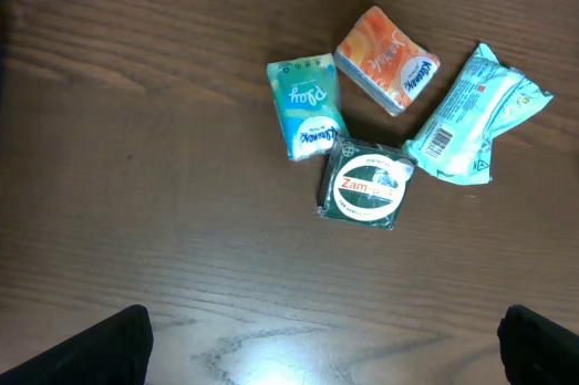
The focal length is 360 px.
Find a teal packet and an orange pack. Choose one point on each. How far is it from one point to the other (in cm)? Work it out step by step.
Teal packet: pixel (494, 99), depth ≈ 28.9 cm
Orange pack: pixel (391, 66), depth ≈ 28.3 cm
Difference in the image plane ≈ 8.8 cm
Depth difference = 28.9 − 28.3 = 0.6 cm
Straight-line distance = √(difference in the image plane² + depth difference²) = √(8.8² + 0.6²) = 8.8 cm
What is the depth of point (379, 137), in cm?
31.6
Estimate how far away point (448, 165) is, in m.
0.293
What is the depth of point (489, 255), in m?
0.330
